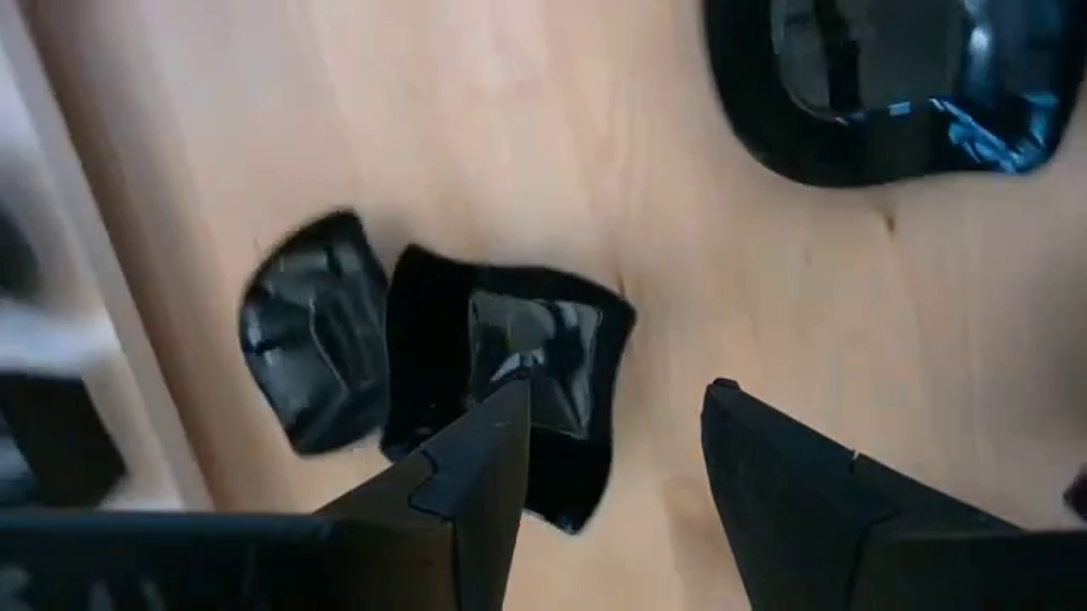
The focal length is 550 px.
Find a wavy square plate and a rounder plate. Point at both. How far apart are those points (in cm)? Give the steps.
Wavy square plate: pixel (501, 340), depth ~ 20.1 cm
Rounder plate: pixel (306, 347), depth ~ 21.5 cm
Difference across the image ~ 7.8 cm
Depth difference = 21.5 - 20.1 = 1.4 cm
Straight-line distance = sqrt(difference across the image**2 + depth difference**2) = sqrt(7.8**2 + 1.4**2) = 7.9 cm
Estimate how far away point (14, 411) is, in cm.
23.2
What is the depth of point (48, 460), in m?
0.233
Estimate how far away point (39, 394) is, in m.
0.240
